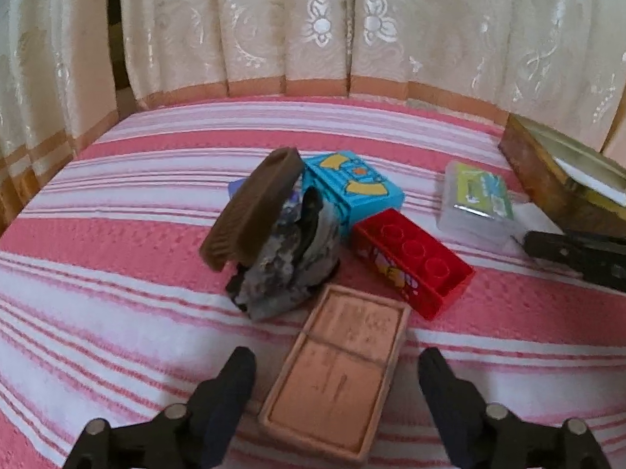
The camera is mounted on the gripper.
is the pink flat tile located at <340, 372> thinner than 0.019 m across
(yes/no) no
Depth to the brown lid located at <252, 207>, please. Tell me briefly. The brown lid located at <252, 207> sits about 0.133 m away.
